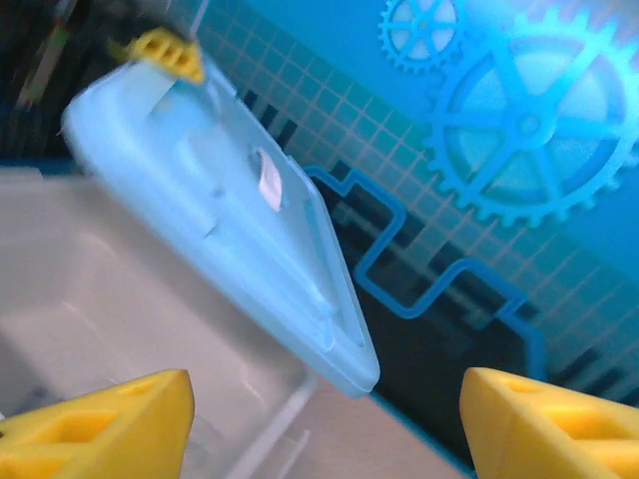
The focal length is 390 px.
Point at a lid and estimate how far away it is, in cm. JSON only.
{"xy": [181, 152], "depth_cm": 19.3}
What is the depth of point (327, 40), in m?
0.59
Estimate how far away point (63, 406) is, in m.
0.07
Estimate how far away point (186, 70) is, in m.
0.24
